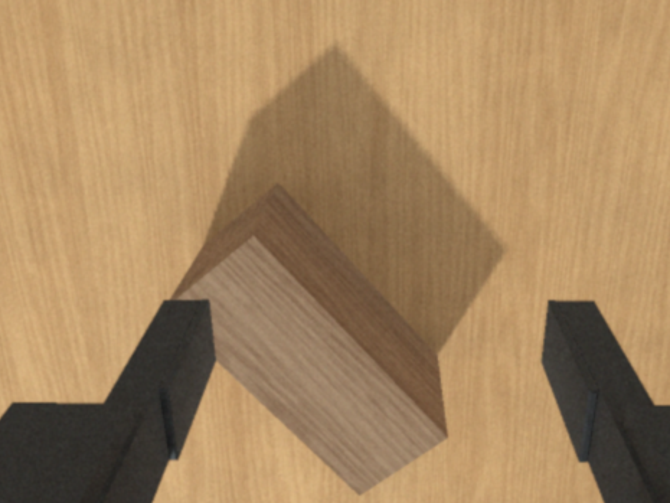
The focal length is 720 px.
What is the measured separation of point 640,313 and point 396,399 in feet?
0.389

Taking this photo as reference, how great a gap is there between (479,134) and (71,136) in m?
0.157

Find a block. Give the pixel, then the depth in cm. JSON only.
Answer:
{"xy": [317, 342], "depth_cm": 24.6}

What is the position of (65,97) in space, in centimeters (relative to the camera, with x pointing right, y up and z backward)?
(-10.2, 5.8, -27.8)

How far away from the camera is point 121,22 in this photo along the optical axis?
0.871ft

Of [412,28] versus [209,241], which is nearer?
[412,28]

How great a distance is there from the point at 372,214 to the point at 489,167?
0.049 m

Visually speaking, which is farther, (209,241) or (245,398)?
(245,398)

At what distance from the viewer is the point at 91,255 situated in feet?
0.994

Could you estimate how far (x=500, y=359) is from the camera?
0.309m

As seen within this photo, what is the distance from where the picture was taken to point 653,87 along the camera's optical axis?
0.261 metres

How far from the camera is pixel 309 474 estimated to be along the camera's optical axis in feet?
1.116

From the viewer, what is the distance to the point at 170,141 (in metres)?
0.282

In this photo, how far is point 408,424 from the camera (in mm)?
256

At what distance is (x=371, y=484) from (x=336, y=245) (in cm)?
9.4

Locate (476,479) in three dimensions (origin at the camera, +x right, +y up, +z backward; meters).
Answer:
(0.067, -0.108, -0.335)

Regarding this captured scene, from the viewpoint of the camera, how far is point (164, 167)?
0.286m
